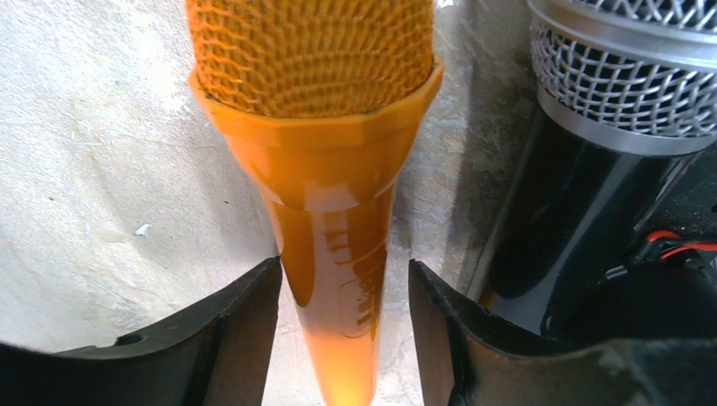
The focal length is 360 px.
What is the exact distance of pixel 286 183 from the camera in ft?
0.27

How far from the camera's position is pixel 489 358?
0.06m

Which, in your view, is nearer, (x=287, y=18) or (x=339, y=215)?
(x=287, y=18)

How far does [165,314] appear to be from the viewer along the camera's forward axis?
0.564 ft

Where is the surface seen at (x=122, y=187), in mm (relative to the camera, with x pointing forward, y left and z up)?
(121, 82, 6)

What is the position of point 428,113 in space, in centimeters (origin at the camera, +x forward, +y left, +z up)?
(11.1, -1.9, 2.8)

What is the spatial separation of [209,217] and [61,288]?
0.269 feet

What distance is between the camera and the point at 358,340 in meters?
0.15

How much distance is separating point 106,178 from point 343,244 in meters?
0.08

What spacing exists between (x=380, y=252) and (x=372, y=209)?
2.4cm

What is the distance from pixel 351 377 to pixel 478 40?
150 millimetres

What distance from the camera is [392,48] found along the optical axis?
6.9 cm

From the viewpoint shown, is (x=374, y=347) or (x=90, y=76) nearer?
(x=90, y=76)

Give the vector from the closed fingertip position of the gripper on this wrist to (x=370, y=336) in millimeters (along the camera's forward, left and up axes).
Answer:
(1, -11, -29)

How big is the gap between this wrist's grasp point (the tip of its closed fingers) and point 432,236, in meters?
0.04

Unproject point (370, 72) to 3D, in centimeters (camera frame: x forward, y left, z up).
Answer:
(6.9, -0.1, 2.6)

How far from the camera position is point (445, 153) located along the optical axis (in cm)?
12.2

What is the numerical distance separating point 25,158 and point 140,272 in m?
0.06

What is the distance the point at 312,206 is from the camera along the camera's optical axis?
0.286ft

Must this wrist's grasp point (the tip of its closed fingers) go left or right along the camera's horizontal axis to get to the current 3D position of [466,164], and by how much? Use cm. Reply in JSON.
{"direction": "right", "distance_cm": 4.3}

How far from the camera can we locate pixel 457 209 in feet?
0.46

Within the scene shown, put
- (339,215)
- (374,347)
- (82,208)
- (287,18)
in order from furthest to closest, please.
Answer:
(374,347)
(82,208)
(339,215)
(287,18)

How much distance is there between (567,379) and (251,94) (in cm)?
6.7

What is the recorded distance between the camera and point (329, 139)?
72 mm

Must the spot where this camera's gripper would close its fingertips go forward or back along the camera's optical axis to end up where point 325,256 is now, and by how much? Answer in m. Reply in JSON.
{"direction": "back", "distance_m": 0.044}

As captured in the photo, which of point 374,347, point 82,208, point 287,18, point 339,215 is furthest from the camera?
point 374,347

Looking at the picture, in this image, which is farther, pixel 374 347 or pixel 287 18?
pixel 374 347
